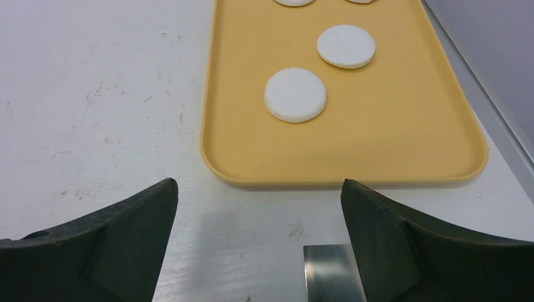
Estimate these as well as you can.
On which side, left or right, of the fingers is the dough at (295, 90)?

right

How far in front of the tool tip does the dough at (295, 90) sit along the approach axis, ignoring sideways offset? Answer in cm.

11.0

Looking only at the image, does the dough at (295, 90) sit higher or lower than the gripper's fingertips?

higher

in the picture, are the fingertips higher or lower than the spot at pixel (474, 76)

lower

